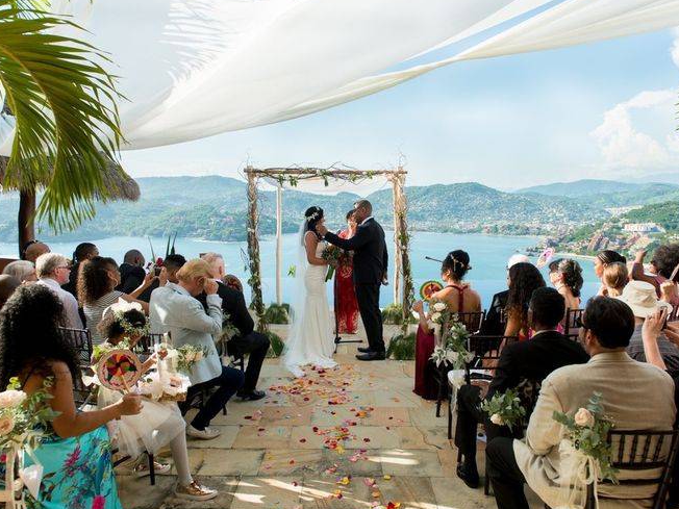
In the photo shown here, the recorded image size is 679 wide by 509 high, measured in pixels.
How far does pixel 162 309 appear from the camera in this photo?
12.4 feet

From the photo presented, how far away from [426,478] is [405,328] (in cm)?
368

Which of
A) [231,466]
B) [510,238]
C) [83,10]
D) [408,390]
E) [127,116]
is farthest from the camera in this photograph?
[510,238]

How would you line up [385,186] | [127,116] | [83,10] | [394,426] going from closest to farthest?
[83,10] < [127,116] < [394,426] < [385,186]

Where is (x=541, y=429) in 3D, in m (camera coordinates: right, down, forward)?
(0.90, 0.78, 2.16)

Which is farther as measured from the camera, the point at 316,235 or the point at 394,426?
the point at 316,235

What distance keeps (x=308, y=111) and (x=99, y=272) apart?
7.32 ft

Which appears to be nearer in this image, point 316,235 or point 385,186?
point 316,235

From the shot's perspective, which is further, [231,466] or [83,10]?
[231,466]

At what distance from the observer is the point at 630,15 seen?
264 centimetres

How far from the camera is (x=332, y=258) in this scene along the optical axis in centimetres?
667

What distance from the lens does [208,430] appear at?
418 cm

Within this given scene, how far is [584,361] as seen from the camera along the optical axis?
259cm

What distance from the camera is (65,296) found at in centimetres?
409

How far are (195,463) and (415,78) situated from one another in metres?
3.33

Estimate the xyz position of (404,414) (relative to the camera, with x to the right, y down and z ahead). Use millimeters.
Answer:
(633, 1560, 4686)

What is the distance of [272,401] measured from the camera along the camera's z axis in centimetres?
509

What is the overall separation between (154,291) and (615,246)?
16.2 ft

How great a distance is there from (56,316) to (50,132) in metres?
1.03

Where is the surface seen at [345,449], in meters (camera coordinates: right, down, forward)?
(0.05, 1.59, 3.93)

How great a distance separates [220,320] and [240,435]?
1.04m

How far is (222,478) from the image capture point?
3475mm

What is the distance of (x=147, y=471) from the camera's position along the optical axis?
140 inches
